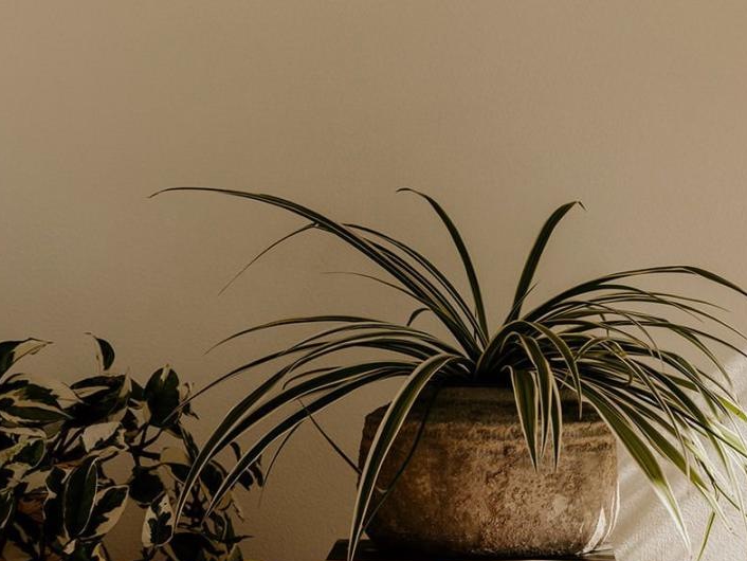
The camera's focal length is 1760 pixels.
### I'm curious how long the weathered stone pot at <492, 481> is.
A. 0.19 meters
B. 0.10 meters
A

